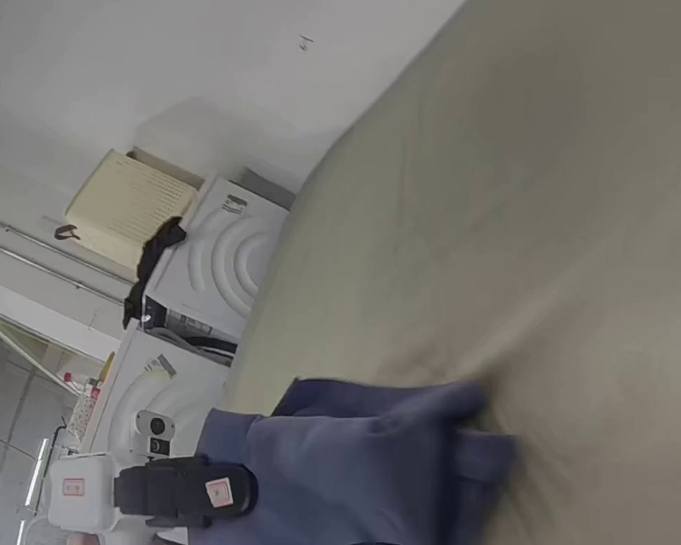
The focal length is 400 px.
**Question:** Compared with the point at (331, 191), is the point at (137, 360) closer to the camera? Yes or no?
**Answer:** no

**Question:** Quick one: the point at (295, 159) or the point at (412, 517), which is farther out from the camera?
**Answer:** the point at (295, 159)

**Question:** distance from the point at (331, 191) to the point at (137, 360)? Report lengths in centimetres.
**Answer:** 74.5 cm

